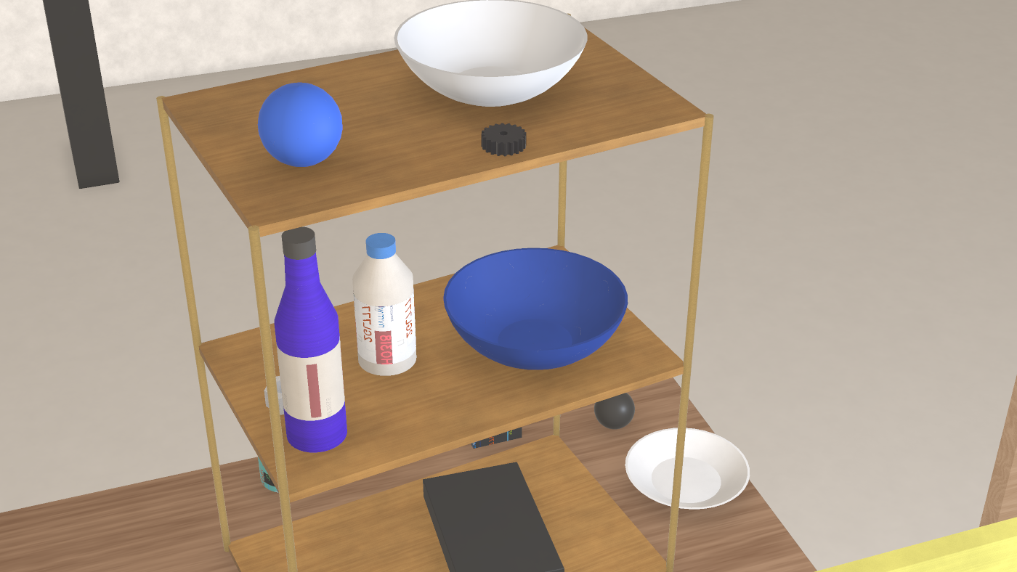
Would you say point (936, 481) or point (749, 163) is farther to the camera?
point (749, 163)

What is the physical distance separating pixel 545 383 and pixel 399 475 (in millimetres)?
409

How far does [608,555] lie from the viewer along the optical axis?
1.684 meters

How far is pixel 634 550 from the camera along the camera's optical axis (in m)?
1.691

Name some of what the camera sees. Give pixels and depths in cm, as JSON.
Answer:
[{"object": "gear", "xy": [503, 139], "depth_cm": 127.7}, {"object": "bowl", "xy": [490, 49], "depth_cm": 144.0}]

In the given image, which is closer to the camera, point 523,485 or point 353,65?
point 353,65

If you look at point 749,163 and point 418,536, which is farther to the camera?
point 749,163

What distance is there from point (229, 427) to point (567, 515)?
5.690 feet

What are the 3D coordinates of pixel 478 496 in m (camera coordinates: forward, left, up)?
(1.726, 0.037, -0.257)

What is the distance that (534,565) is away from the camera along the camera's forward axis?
162.8 centimetres

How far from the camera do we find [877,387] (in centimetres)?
344.7

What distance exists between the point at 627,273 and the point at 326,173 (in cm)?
267.1

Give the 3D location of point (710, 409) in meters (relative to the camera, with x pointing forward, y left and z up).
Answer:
(3.375, -0.480, -0.295)

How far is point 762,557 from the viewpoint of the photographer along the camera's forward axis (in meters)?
1.696

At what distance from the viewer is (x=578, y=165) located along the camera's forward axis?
4388mm

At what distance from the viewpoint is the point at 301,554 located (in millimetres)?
1685

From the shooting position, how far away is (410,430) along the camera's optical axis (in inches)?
55.71

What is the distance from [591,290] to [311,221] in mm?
456
